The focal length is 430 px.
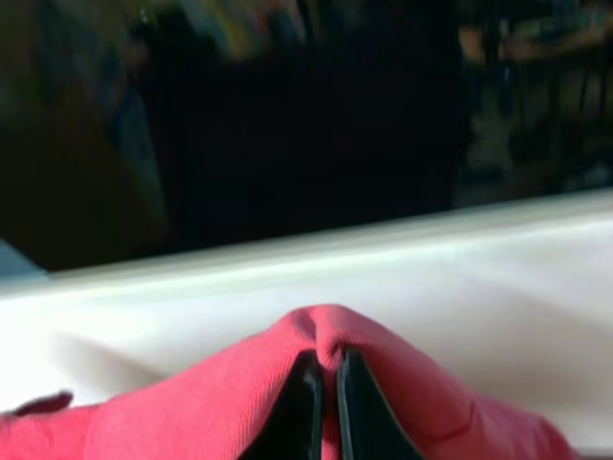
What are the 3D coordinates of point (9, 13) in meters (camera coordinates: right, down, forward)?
(-0.301, -0.220, 0.445)

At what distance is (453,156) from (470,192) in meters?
0.045

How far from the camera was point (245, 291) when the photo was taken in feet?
1.720

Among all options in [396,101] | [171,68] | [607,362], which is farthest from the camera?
[607,362]

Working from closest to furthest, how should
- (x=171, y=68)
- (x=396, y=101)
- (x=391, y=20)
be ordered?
(x=391, y=20)
(x=396, y=101)
(x=171, y=68)

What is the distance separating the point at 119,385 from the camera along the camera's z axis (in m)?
0.706

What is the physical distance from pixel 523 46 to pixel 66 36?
0.439 metres

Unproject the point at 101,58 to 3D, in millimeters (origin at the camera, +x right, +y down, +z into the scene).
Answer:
(-211, -176, 448)

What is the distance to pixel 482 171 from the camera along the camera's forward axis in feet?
1.383

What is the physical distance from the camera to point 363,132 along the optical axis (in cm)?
42.8

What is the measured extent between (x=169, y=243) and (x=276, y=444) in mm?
538

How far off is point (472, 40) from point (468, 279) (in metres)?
0.233

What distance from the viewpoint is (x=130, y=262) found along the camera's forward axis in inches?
23.82

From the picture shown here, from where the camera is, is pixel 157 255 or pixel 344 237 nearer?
pixel 344 237

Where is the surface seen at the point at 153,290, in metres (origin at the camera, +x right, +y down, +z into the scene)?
(-0.195, 0.077, 0.561)

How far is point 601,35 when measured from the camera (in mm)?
338

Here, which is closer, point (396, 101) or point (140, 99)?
point (396, 101)

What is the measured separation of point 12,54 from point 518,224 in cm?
55.7

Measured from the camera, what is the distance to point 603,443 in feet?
1.794

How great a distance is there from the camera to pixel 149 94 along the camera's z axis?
1.498 feet

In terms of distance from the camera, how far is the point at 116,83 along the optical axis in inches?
18.10

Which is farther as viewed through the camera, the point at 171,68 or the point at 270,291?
the point at 270,291

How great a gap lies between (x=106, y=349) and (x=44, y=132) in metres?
0.326
